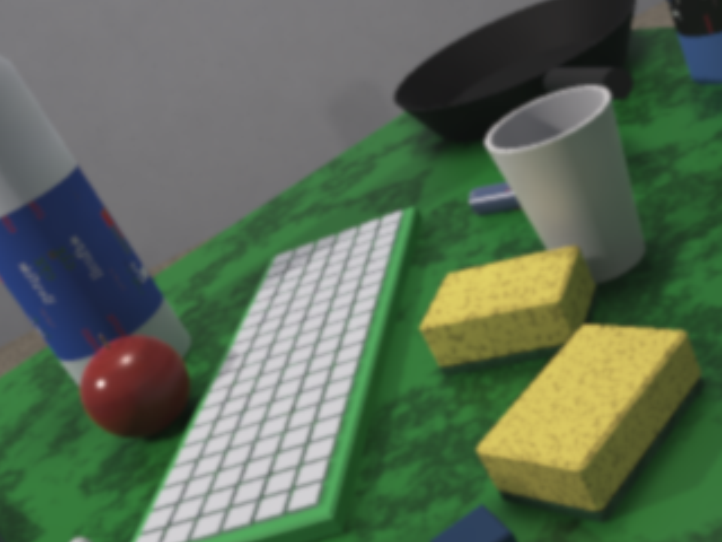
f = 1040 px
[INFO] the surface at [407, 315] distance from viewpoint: 69.4 centimeters.
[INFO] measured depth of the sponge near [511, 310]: 55.9 centimeters.
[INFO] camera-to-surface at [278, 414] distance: 61.9 centimeters.
